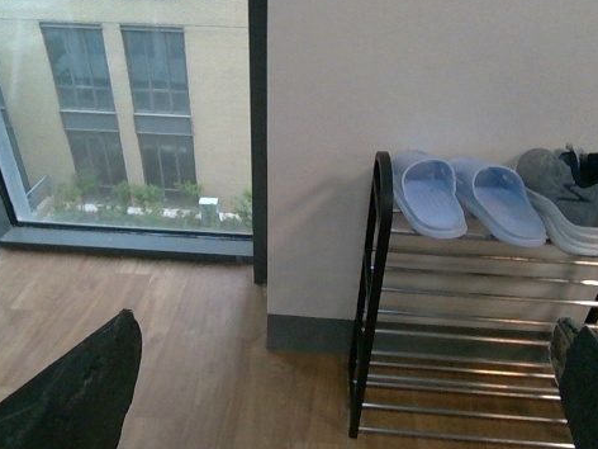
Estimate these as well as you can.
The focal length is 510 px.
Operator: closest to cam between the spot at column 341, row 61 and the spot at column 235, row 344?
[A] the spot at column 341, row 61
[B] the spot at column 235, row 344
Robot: A
